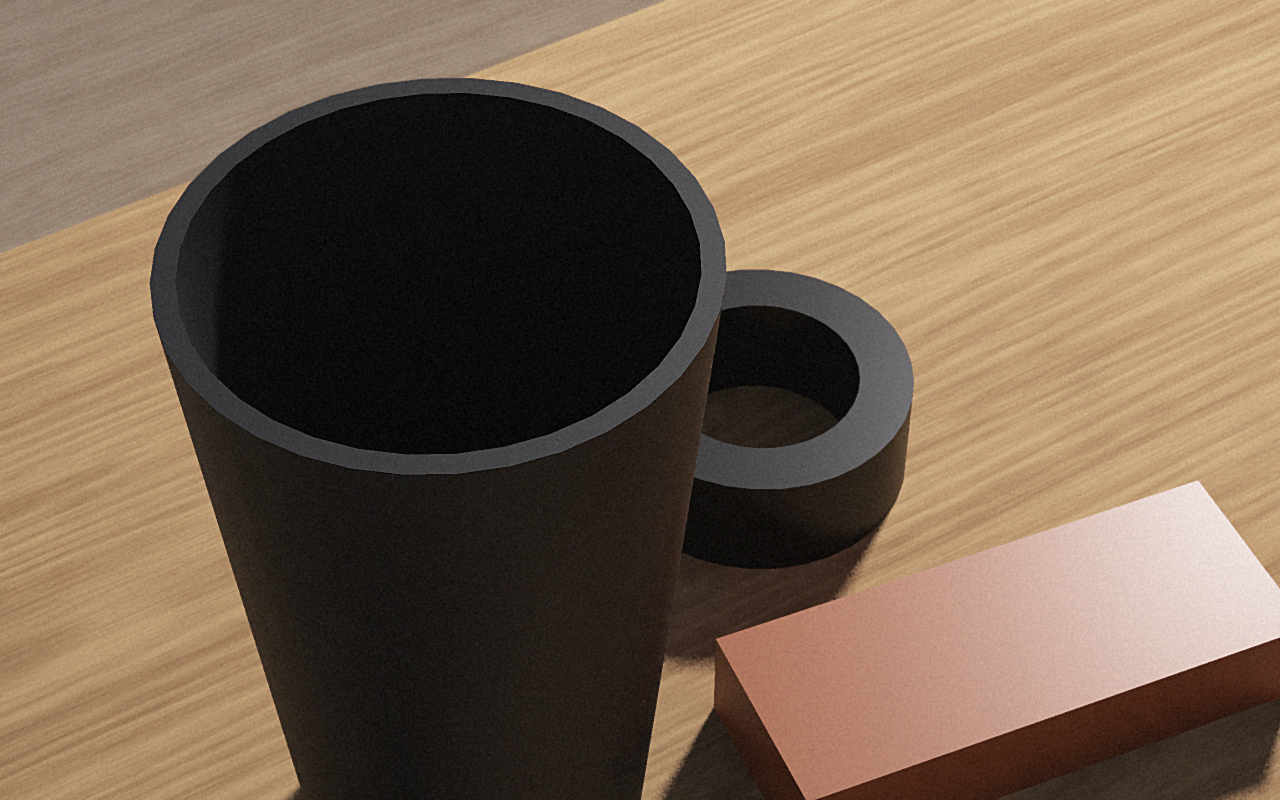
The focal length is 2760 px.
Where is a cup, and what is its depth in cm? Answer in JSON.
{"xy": [449, 340], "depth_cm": 37.5}
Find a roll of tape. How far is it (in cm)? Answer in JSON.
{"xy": [820, 473], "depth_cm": 42.7}
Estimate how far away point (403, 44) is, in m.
1.825
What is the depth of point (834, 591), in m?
0.435
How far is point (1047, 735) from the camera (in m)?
0.401
